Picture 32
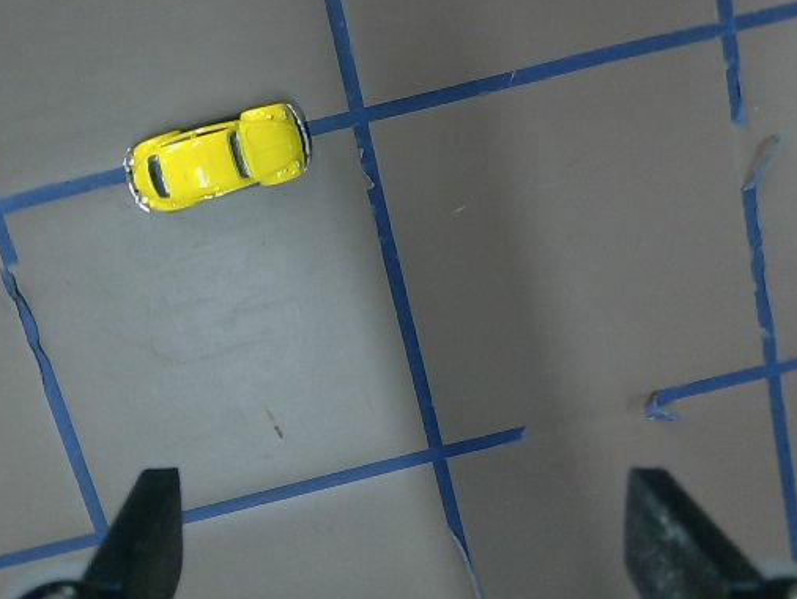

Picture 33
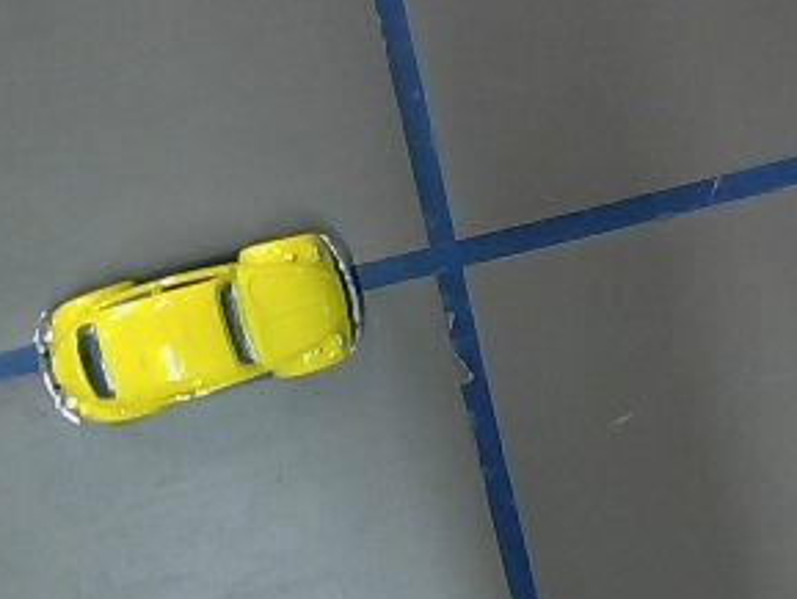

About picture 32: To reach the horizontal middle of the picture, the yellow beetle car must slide right.
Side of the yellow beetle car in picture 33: left.
